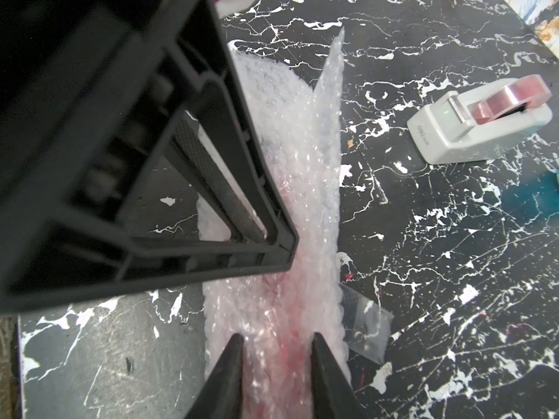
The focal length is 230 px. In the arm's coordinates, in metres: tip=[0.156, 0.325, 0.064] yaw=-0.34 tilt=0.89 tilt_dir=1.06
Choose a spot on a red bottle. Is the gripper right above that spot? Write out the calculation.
Red bottle: at (287, 362)
Spot straight below the gripper: (277, 344)
Error right in the image ≈ 0.004 m
Error up in the image ≈ -0.006 m
Image right, in the arm's axes = (cos(yaw), sin(yaw)) = (cos(-0.34), sin(-0.34)) = (0.943, -0.333)
Image up, in the arm's axes = (-sin(yaw), cos(yaw)) = (0.333, 0.943)
Move = error right × image right + error up × image up = 0.004 × (0.943, -0.333) + (-0.006) × (0.333, 0.943) = (0.002, -0.007) m
Target = tip + move = (0.156, 0.325) + (0.002, -0.007) = (0.158, 0.318) m
Distance to move = √(0.002² + (-0.007)²) = 0.007 m
Lined up (within 0.02 m)? 0.007 < 0.02, so yes
